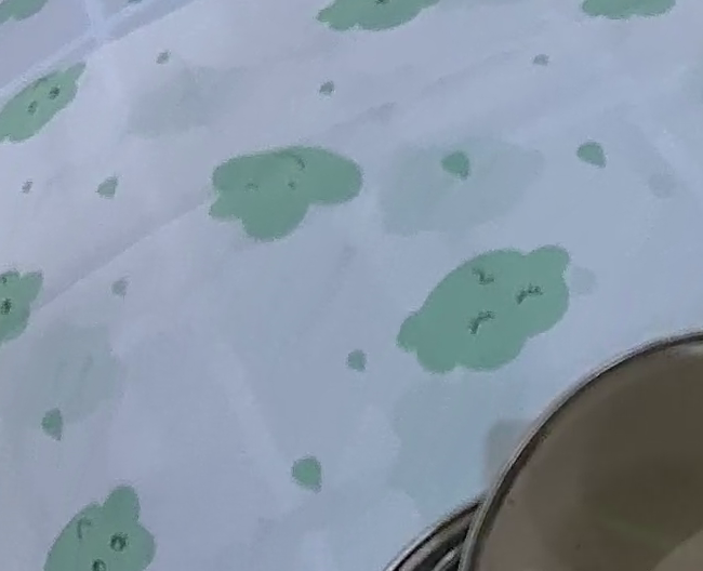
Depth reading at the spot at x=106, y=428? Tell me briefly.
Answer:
26.1 centimeters.
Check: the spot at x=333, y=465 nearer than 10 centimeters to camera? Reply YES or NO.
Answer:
NO
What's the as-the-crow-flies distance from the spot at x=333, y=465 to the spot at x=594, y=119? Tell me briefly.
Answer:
~18.7 centimeters
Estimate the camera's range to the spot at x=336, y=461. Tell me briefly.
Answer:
23.8 centimeters.
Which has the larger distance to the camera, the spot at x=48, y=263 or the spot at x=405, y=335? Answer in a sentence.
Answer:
That's the spot at x=48, y=263.
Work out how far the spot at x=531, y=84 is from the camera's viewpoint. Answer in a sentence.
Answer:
It's roughly 29.1 centimeters from the lens.
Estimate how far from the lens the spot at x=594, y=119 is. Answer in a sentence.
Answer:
That's 27.8 centimeters.
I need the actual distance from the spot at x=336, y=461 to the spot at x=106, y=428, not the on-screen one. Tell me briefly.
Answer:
Best guess: 10.2 centimeters.
